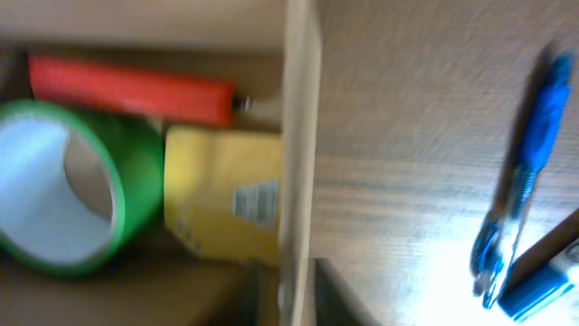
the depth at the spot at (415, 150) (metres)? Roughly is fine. Roughly 0.17 metres from the viewpoint.
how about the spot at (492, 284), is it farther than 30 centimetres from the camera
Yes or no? no
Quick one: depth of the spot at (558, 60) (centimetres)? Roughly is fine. Approximately 14 centimetres.
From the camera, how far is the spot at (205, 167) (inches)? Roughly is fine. The depth is 7 inches.
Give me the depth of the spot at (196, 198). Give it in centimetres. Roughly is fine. I'd say 17 centimetres.
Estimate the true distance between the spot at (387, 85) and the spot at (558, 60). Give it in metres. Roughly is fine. My estimate is 0.08 metres.
